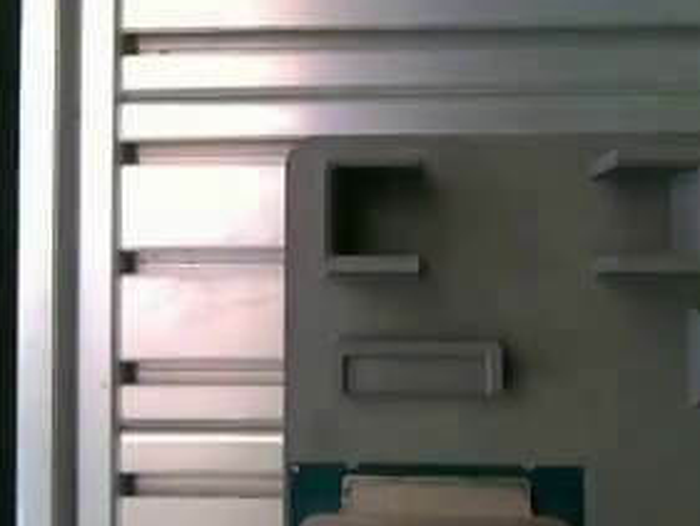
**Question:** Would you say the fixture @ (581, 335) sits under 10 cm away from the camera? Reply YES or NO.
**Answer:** NO

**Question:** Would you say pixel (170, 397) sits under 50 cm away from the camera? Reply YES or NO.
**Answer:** YES

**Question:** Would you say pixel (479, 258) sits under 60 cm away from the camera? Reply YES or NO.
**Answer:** YES

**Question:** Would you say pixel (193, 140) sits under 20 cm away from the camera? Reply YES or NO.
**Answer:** NO

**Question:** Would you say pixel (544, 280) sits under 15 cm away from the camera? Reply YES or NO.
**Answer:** NO

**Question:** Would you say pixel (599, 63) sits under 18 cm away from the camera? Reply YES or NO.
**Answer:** NO

